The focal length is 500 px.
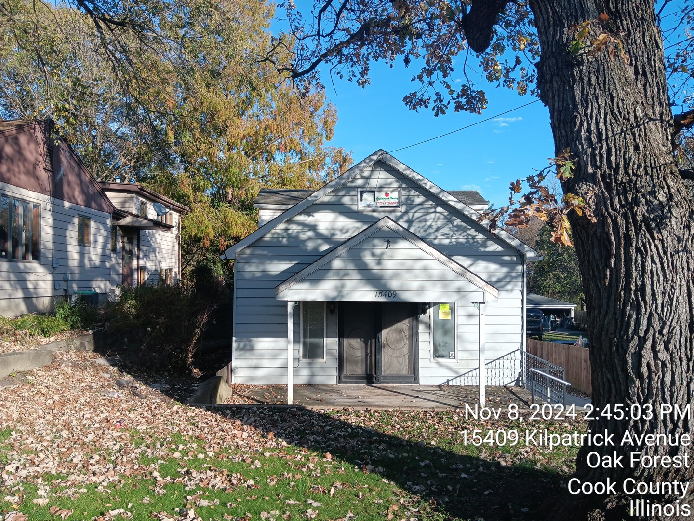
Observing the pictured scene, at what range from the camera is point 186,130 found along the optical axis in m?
13.7

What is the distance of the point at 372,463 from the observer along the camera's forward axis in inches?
261

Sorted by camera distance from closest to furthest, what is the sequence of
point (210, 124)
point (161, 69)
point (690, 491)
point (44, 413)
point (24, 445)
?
point (690, 491) < point (24, 445) < point (44, 413) < point (161, 69) < point (210, 124)

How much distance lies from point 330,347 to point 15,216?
866 cm

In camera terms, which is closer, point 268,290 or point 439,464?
point 439,464

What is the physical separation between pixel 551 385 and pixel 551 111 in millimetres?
7606

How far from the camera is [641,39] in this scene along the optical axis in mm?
4496

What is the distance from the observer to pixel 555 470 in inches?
250

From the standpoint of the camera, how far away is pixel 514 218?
12.6 ft

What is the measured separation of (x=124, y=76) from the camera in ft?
35.6

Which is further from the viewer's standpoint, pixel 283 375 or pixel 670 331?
pixel 283 375

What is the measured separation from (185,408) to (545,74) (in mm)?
7660

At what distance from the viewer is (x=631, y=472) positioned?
4176 millimetres

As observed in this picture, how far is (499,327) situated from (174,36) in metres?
10.1

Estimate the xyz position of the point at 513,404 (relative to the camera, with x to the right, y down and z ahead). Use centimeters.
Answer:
(336, 290, 1004)

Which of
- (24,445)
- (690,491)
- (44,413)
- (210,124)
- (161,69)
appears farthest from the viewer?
(210,124)

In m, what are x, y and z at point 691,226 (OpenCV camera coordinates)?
(2.93, -0.29, 4.22)

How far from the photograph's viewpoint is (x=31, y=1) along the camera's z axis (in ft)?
48.6

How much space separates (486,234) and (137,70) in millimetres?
8994

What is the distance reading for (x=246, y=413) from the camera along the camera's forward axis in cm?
888

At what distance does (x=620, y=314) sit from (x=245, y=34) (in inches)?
981

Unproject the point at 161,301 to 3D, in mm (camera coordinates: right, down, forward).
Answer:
(-4395, 963, 11727)

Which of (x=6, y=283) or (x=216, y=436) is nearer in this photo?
(x=216, y=436)
